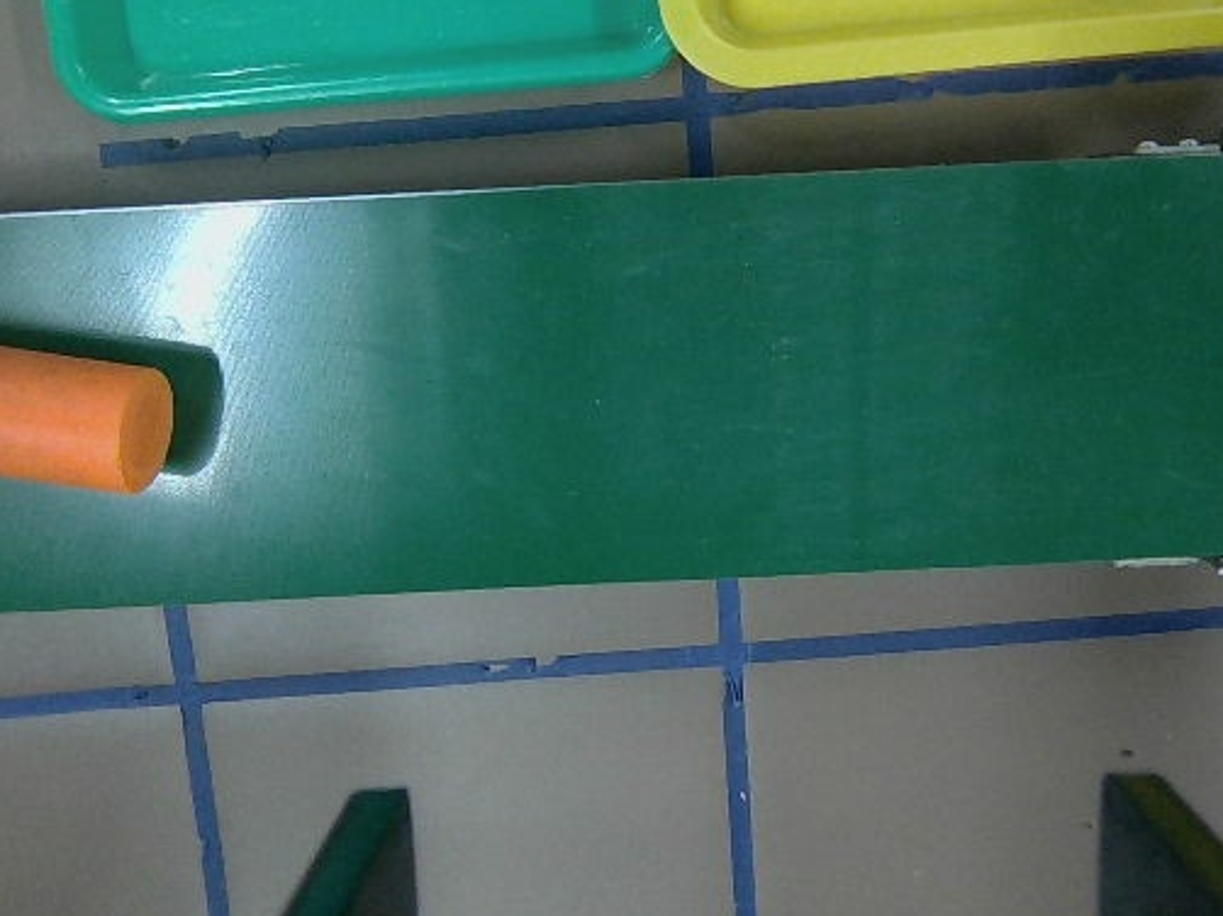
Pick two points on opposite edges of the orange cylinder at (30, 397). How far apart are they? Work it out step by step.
True size: about 4.6 cm
Opposite edges: (19, 478), (37, 351)
Apparent size = sqrt((37 - 19)^2 + (478 - 351)^2) = 128 px
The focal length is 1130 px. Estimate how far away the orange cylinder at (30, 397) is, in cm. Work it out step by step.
Distance from the camera = focal length * true size / apparent size = 1130 * 4.6 / 128 = 40.6 cm
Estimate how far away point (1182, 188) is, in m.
0.40
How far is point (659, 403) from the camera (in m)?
0.42
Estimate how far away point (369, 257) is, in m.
0.41
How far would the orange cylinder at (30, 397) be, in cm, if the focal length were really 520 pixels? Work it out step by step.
Distance from the camera = focal length * true size / apparent size = 520 * 4.6 / 128 = 18.7 cm
